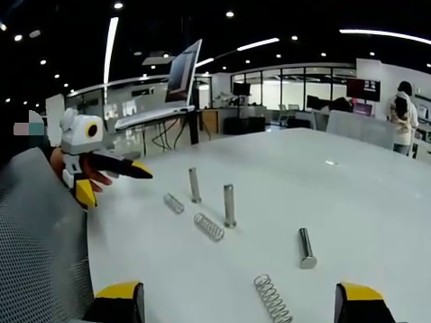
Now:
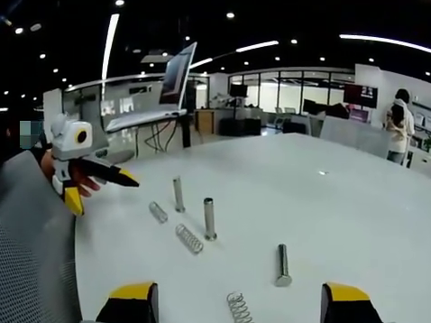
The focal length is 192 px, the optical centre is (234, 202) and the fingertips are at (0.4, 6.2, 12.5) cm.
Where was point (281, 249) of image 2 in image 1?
[302, 232]
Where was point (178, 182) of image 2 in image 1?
[193, 172]
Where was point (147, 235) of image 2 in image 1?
[163, 227]
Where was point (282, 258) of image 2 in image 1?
[305, 241]
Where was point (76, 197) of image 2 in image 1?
[88, 188]
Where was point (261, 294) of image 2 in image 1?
[288, 276]
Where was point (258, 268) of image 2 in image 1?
[281, 252]
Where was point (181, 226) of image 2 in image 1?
[200, 214]
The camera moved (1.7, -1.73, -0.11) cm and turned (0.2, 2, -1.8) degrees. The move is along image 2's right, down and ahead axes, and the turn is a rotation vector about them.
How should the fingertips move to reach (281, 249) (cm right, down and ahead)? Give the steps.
In image 1: (302, 232)
Lens distortion: small
Without the rotation = (302, 232) rotated by (-0.2, -2, 1.8) degrees = (294, 234)
Disparity in y = 234 - 249 = -15 px
Pixels from centre = 234 - 202 = 32 px
Depth = (focal length * move down - pixels from centre * move ahead) / disparity = (192 * (-1.73) - 32 * (-0.11)) / (-15) = (-332.16 - (-3.52)) / (-15) = -328.64 / (-15) = 21.9 cm
Right of the camera ≈ 5.7 cm
Down from the camera ≈ 5.6 cm
From the fingertips = (right, down, depth) - fingertips = (5.7, 5.6, 21.9) - (0.4, 6.2, 12.5) = (5.3, -0.6, 9.4) cm
Is that point where the fingertips would close? no
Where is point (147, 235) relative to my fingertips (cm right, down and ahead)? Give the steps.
In image 1: (163, 227)
Lens distortion: too large to triangulate
Estimated depth ≈ 25.7 cm
Right of the camera ≈ -12.7 cm
Down from the camera ≈ 4.9 cm
From the fingertips = (right, down, depth) - fingertips = (-12.7, 4.9, 25.7) - (0.4, 6.2, 12.5) = (-13.1, -1.3, 13.2) cm
Is that point where the fingertips would close? no
